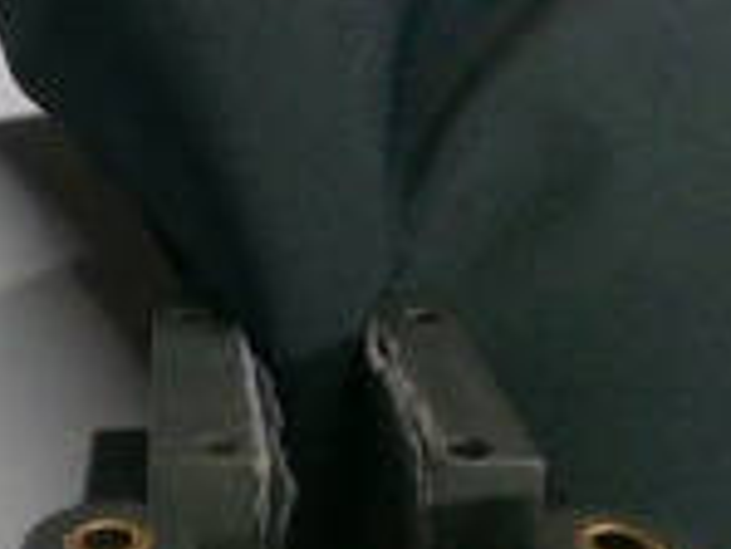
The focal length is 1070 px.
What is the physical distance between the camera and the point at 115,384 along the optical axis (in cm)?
13.2

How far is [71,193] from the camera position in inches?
5.59

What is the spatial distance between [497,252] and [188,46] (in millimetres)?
48

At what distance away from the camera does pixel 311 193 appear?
0.10 metres

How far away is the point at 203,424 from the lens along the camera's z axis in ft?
0.27

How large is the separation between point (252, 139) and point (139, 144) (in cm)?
1.2

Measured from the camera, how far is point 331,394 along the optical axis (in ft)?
0.33

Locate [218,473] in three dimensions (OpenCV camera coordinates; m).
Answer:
(-0.011, 0.015, 0.077)

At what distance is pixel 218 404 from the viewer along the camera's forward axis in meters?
0.09

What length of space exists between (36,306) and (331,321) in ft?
0.15

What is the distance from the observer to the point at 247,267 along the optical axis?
99 millimetres

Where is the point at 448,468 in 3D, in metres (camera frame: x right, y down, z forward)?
(0.006, 0.014, 0.079)

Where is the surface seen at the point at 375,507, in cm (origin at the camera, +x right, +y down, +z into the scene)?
(0.1, 2.0, 9.2)

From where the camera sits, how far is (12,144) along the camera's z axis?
0.453 feet

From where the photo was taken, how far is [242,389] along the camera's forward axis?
3.45 inches
